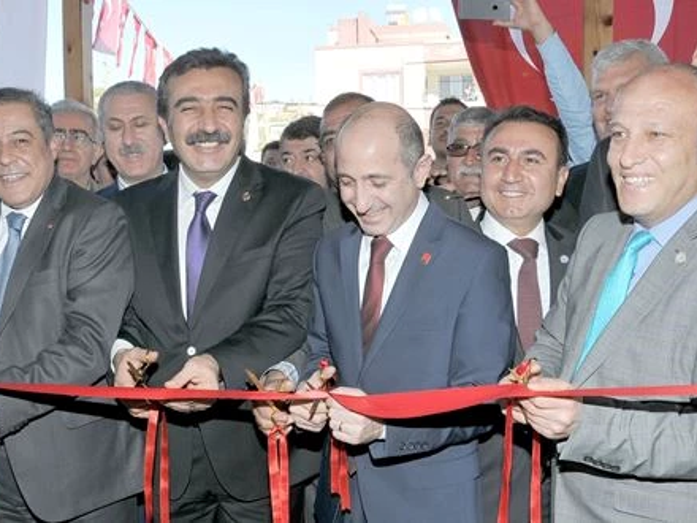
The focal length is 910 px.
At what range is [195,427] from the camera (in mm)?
3043

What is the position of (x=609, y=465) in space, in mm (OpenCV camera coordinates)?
(624, 489, 2226)

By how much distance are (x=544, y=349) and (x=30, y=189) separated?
1726 millimetres

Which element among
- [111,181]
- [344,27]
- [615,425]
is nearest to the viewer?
[615,425]

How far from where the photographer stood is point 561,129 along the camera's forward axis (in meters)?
3.38

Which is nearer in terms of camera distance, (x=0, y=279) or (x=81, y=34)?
(x=0, y=279)

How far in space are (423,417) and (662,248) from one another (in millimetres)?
800

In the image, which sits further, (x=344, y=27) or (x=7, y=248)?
(x=344, y=27)

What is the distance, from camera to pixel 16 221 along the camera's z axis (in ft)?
9.85

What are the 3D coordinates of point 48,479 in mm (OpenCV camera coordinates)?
(-954, 693, 2840)

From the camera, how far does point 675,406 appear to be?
7.43 feet

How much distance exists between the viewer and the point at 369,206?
105 inches

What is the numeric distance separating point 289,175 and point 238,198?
0.23 m

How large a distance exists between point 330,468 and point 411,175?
934 millimetres

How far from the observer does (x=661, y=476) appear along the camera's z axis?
7.09ft

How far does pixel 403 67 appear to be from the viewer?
114 ft

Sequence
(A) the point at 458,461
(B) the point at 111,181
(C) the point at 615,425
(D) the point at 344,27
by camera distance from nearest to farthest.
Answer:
(C) the point at 615,425, (A) the point at 458,461, (B) the point at 111,181, (D) the point at 344,27

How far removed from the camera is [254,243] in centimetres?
304

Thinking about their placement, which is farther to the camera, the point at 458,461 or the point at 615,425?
the point at 458,461

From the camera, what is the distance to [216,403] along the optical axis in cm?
300

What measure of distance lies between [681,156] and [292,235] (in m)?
1.32

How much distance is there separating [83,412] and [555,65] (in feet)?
8.89

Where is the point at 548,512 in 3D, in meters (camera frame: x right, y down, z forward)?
(0.67, 0.84, 3.10)
